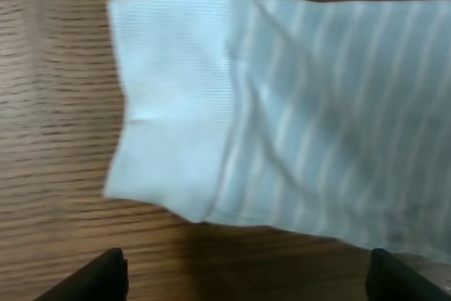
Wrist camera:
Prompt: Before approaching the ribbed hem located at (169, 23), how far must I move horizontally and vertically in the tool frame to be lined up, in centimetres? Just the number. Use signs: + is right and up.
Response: -2.3, 5.8

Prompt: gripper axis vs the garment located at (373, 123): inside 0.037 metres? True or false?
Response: false

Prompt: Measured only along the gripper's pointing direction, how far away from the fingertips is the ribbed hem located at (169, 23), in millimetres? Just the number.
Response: 36

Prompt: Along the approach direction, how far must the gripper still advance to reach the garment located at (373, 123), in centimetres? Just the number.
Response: 5.2

